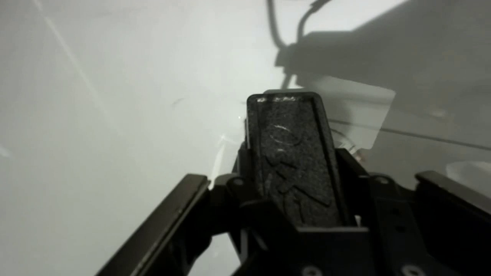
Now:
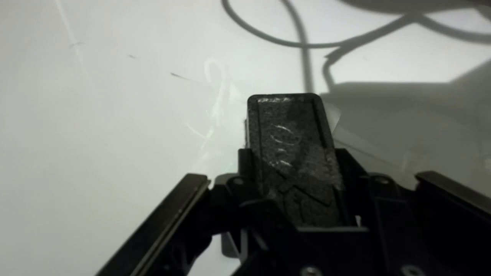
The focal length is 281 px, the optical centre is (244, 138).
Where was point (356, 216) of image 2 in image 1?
on the gripper
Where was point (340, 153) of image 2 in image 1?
on the gripper
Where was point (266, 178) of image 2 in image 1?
moved
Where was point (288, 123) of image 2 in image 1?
moved
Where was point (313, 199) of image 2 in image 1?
moved
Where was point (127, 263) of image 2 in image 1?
on the gripper
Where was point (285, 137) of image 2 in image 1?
moved
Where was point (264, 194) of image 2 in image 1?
on the gripper
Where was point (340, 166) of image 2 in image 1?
on the gripper
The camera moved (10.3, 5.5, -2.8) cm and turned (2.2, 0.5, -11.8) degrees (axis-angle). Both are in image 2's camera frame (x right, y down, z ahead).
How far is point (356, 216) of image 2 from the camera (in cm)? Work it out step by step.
In image 1: it moves with the camera, so can't triangulate
Estimated depth ≈ 13.2 cm
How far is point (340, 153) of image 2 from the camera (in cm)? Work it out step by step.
In image 1: it moves with the camera, so can't triangulate
Estimated depth ≈ 15.5 cm
